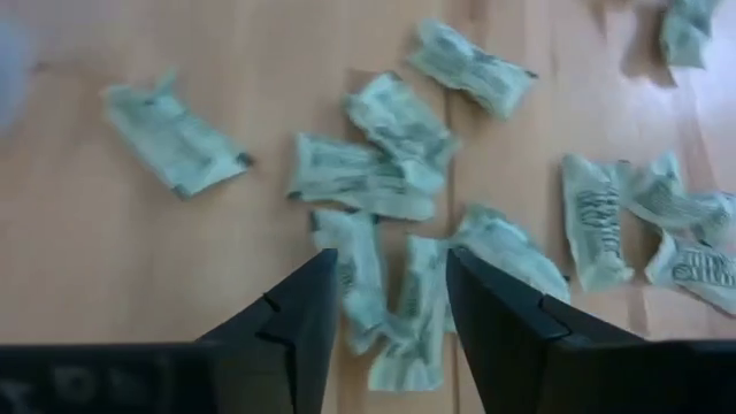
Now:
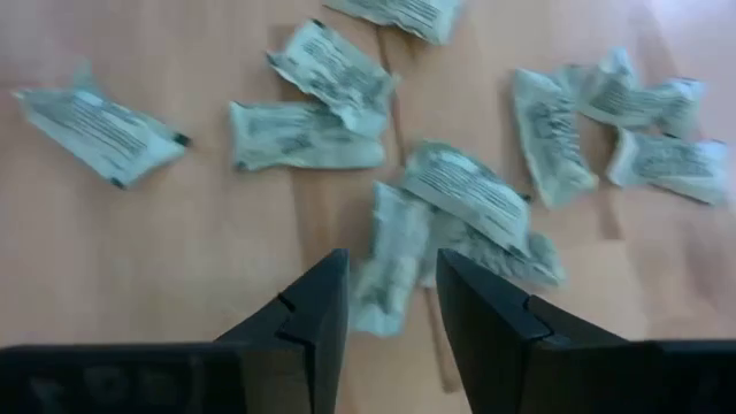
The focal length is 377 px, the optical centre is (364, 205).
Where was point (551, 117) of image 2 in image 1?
[597, 206]
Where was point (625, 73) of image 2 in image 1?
[672, 177]
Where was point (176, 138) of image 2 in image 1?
[241, 158]
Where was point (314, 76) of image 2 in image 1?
[382, 124]
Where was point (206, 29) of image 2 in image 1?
[288, 60]
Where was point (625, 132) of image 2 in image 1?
[665, 234]
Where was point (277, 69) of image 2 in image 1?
[348, 111]
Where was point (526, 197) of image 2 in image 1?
[566, 277]
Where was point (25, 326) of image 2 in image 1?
[56, 315]
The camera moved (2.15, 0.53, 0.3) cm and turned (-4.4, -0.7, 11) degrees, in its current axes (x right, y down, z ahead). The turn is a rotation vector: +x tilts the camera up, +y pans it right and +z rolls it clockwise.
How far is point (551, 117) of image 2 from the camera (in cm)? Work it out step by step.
Match in image 1: (597, 206)
Lens distortion: small
With the camera's turn undone = (597, 206) rotated by (4.4, 0.7, -11) degrees = (598, 131)
Shift in x = 598 − 551 = 47 px
Pixels from centre = 598 − 364 = 234 px
Depth = (focal length × move right − pixels from centre × move ahead) ÷ shift = (377 × 2.15 − 234 × 0.3) ÷ 47 = (810.55 − 70.2) ÷ 47 = 740.35 ÷ 47 = 15.8 cm
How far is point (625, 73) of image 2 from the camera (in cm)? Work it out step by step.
Match in image 1: (672, 177)
Lens distortion: small
With the camera's turn undone = (672, 177) rotated by (4.4, 0.7, -11) degrees = (670, 87)
Shift in x = 670 − 625 = 45 px
Pixels from centre = 670 − 364 = 306 px
Depth = (focal length × move right − pixels from centre × move ahead) ÷ shift = (377 × 2.15 − 306 × 0.3) ÷ 45 = (810.55 − 91.8) ÷ 45 = 718.75 ÷ 45 = 16.0 cm
